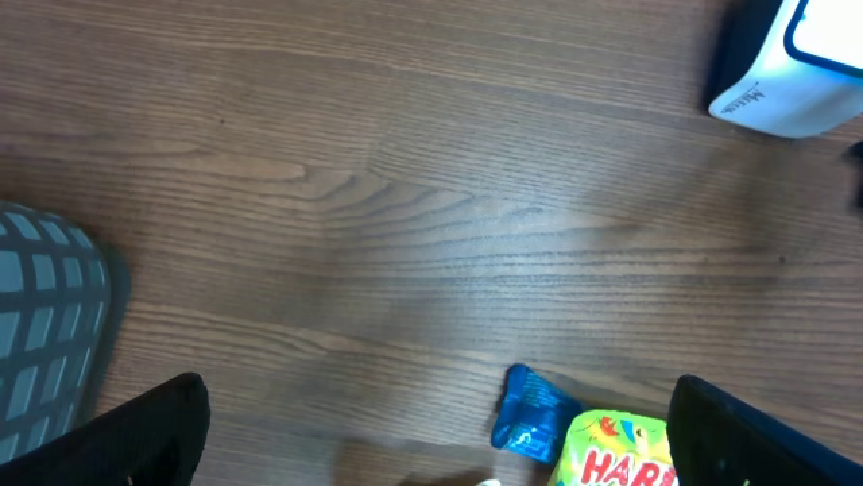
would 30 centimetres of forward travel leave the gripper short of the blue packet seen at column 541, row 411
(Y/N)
N
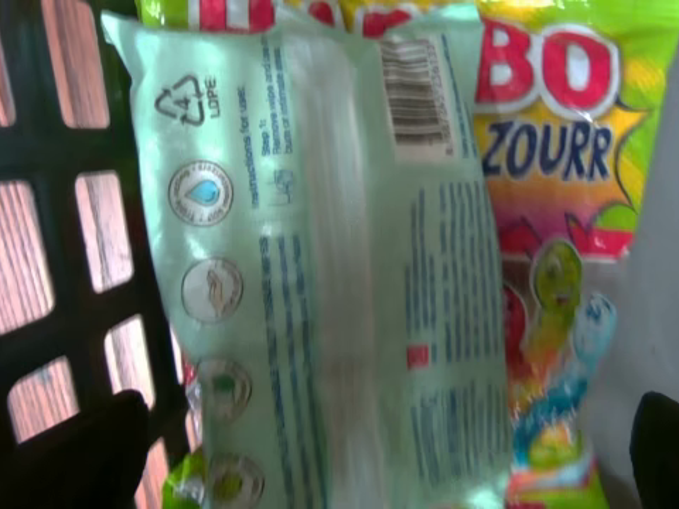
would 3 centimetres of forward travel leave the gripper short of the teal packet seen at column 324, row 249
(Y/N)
N
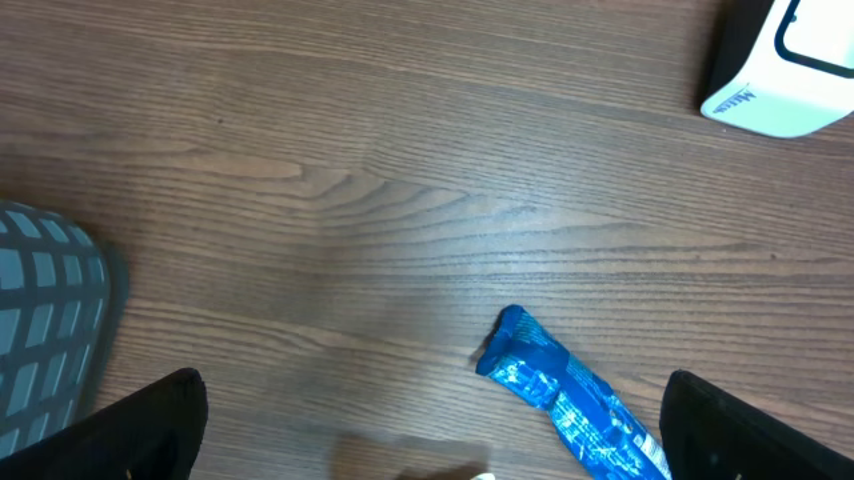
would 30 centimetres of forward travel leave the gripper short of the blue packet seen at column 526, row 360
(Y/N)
N
